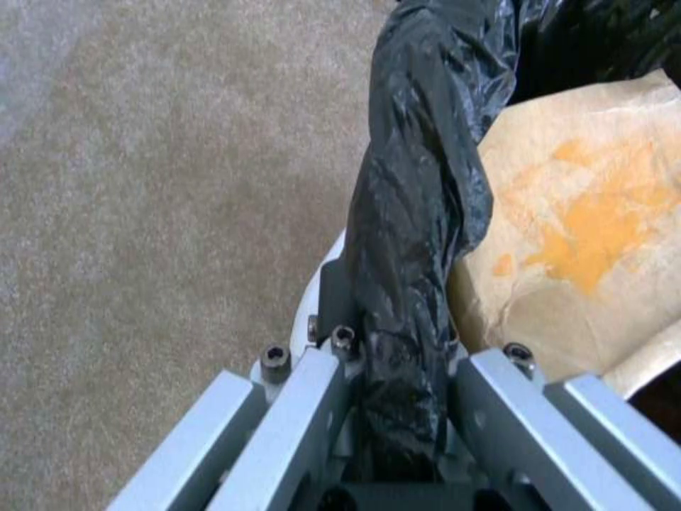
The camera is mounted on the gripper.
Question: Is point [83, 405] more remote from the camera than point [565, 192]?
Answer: Yes

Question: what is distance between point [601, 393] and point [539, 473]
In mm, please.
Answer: 25 mm

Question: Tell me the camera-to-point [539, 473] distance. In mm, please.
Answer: 68 mm

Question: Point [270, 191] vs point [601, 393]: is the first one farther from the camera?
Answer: Yes

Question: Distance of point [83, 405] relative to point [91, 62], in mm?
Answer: 268 mm

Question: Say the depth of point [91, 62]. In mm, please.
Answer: 372 mm

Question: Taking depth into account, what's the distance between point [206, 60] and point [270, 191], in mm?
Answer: 146 mm

